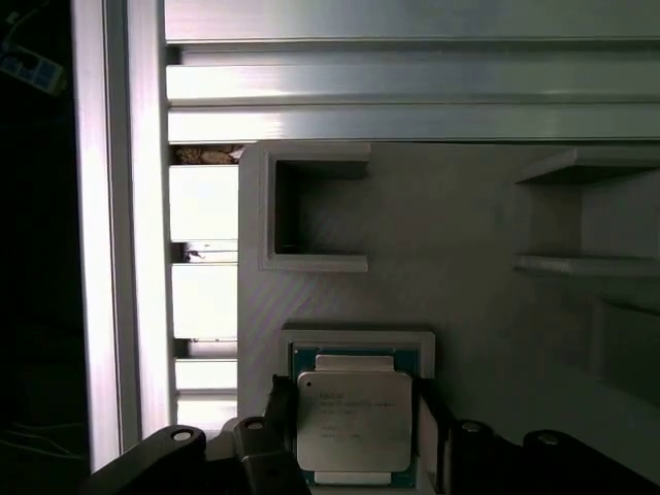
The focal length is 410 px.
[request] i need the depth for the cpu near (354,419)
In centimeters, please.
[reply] About 14.9 cm.
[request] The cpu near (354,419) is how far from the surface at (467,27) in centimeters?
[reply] About 15.9 cm.
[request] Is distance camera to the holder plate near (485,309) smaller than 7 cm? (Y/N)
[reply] N.
